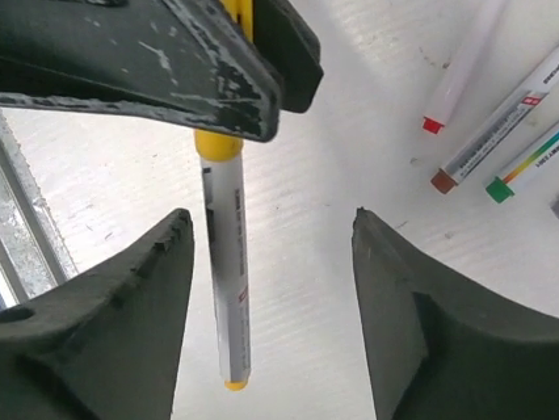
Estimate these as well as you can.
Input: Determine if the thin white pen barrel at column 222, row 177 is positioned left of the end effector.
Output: yep
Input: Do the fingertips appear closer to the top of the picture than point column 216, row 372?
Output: yep
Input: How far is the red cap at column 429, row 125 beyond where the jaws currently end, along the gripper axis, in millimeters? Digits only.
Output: 68
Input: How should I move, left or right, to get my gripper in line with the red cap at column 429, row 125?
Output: right
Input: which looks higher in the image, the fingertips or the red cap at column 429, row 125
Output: the red cap at column 429, row 125
